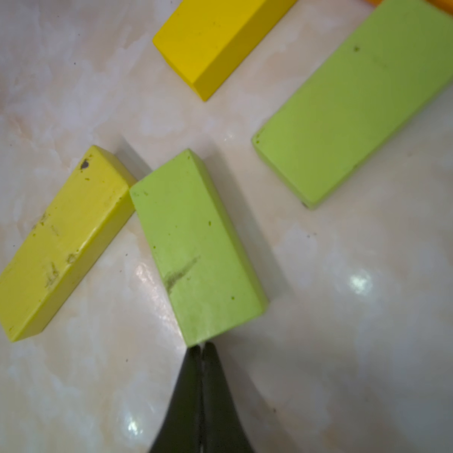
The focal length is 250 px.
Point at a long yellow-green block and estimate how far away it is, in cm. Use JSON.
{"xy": [62, 242], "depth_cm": 11.1}
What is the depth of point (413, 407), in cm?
7.6
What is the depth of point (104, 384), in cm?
11.2
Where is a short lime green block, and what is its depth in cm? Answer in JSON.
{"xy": [196, 246], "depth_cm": 8.6}
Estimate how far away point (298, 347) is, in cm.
8.8
